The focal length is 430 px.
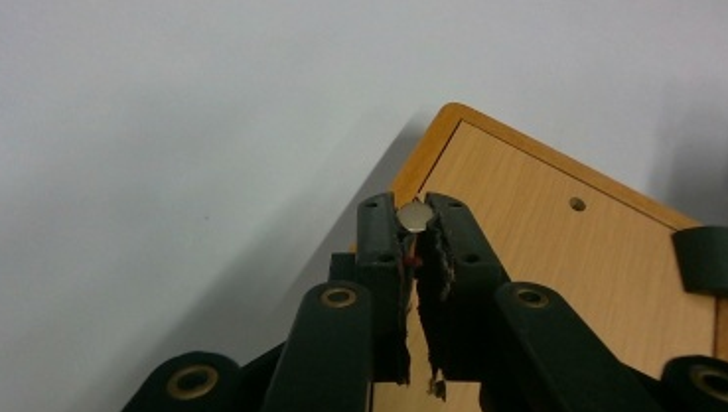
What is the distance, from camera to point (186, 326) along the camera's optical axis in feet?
0.400

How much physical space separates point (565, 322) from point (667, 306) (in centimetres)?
9.4

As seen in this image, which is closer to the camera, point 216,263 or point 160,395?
point 160,395

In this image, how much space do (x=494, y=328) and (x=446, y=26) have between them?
0.621 ft

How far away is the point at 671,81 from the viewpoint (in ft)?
0.862

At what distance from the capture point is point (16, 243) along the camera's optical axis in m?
0.119

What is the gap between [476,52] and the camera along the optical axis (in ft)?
0.713

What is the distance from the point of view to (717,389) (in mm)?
51

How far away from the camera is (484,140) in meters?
0.159

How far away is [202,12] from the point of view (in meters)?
0.176

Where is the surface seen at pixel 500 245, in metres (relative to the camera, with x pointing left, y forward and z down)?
(-0.042, 0.132, 0.012)

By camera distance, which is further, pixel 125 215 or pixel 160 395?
pixel 125 215

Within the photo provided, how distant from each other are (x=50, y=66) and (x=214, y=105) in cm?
5.4

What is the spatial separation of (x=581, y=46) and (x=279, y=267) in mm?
221

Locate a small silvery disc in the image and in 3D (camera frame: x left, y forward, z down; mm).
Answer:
(415, 215), at (-11, 92, 2)

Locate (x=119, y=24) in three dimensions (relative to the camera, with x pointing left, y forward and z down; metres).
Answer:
(0.091, 0.162, -0.068)

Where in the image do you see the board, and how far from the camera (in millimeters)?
(561, 267), 131 millimeters

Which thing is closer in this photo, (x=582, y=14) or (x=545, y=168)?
(x=545, y=168)

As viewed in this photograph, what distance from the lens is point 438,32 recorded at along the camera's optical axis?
0.215 m
